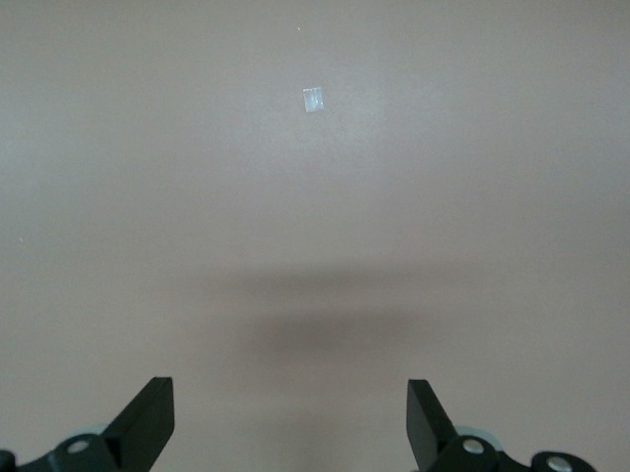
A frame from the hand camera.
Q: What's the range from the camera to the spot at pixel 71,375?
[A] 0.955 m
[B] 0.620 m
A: B
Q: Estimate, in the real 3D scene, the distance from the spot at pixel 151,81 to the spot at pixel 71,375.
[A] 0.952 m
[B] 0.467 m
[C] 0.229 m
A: B
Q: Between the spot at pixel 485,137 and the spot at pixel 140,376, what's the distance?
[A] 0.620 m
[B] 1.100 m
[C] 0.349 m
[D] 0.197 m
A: A
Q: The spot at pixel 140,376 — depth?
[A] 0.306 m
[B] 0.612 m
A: B
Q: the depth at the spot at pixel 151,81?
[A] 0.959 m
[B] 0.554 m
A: B
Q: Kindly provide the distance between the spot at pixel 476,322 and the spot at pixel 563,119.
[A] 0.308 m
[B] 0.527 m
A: A
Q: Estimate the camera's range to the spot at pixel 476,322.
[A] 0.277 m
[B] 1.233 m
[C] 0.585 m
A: C
